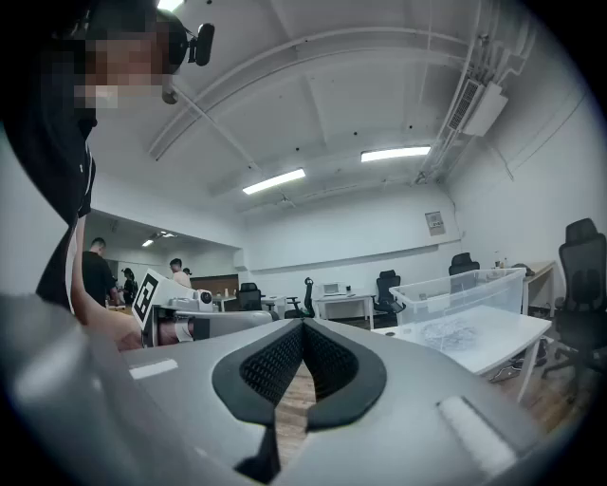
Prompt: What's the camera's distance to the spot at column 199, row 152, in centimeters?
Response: The spot at column 199, row 152 sits about 200.3 cm away.

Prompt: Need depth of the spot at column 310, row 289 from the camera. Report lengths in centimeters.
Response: That's 273.8 cm.

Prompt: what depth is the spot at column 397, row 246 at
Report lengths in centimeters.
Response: It's roughly 288.1 cm from the lens.

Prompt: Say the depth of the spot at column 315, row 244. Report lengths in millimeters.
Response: Looks like 3491 mm.

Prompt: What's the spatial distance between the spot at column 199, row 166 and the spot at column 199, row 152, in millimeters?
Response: About 381 mm apart.

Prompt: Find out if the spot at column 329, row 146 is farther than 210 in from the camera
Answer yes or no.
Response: No

